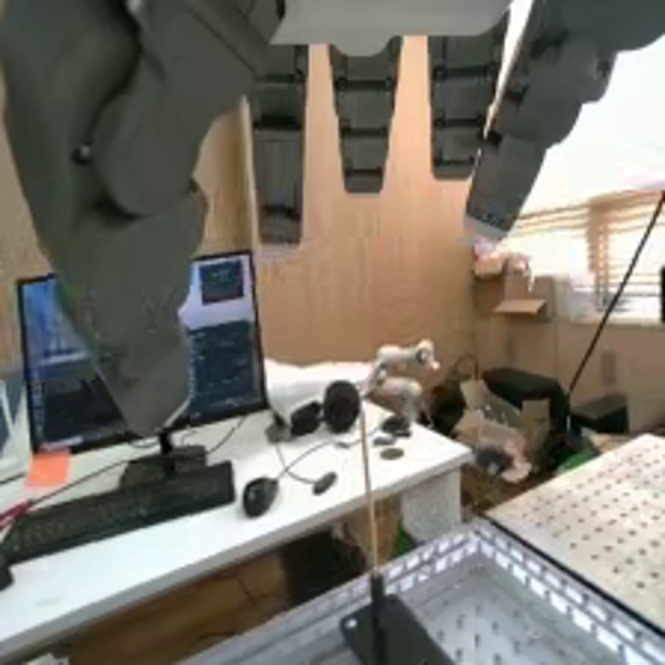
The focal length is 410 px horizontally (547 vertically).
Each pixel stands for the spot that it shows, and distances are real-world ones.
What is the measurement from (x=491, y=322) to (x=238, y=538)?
310.7 cm

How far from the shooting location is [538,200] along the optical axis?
3.262m

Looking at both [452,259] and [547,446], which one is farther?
[452,259]

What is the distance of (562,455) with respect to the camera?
2.264 metres

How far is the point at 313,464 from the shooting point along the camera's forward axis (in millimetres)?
966

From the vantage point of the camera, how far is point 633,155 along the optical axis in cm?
258.9

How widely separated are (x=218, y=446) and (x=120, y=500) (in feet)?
0.968

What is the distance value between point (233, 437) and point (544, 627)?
0.939m

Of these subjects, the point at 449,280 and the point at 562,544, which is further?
the point at 449,280

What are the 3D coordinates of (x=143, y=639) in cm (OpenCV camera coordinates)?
(-78.3, 94.5, 163.8)

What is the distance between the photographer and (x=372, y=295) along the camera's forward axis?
3.035 meters

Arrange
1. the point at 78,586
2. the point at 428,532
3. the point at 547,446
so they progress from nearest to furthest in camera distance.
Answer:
the point at 78,586 → the point at 428,532 → the point at 547,446

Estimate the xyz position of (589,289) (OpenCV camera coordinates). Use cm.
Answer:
(178.9, -22.4, 286.1)

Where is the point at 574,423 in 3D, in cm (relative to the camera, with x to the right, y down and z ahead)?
(135.2, 39.3, 229.7)

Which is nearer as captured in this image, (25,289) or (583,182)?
(25,289)

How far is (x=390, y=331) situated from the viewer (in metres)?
3.124

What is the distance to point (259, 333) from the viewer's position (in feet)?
3.553

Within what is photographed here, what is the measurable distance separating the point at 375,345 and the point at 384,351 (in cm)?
17.3

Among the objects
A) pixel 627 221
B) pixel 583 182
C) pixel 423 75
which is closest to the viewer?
pixel 627 221

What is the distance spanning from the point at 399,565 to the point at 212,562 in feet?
1.170

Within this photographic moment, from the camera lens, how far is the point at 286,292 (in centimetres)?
271.6

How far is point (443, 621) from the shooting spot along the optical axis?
41.5 centimetres

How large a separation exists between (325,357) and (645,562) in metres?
2.447
